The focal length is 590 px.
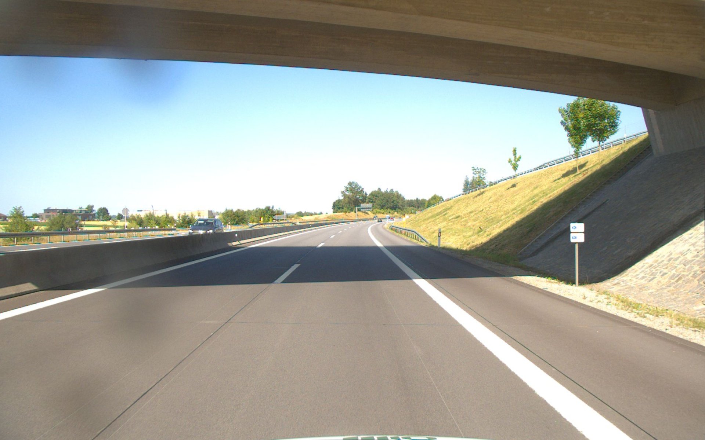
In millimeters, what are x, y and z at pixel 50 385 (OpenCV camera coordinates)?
(-2802, 1469, 5395)

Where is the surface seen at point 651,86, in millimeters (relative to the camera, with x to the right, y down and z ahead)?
(13051, -5530, 26412)

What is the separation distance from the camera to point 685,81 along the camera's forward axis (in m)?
25.8

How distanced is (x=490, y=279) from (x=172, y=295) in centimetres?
828

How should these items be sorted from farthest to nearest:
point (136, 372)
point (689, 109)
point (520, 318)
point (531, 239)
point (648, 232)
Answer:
point (531, 239), point (689, 109), point (648, 232), point (520, 318), point (136, 372)

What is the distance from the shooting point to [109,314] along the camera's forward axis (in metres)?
9.36

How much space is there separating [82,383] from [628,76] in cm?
2610

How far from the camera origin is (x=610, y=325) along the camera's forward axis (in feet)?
29.2

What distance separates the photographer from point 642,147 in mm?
33244

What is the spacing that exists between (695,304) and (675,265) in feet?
11.0

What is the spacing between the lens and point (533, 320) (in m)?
9.22

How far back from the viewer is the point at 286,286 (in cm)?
1359

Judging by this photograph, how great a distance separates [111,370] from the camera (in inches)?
234

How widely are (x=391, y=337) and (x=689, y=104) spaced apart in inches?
941

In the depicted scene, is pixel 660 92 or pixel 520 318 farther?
pixel 660 92

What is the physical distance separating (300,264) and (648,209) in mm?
13439

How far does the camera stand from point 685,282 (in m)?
15.2

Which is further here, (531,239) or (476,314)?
(531,239)

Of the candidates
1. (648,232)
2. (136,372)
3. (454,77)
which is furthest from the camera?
(454,77)

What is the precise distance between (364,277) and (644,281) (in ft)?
26.6

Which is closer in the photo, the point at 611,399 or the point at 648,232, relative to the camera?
the point at 611,399

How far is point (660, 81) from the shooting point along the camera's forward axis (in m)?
26.6

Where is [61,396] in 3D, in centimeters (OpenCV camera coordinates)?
(-253, 147, 506)
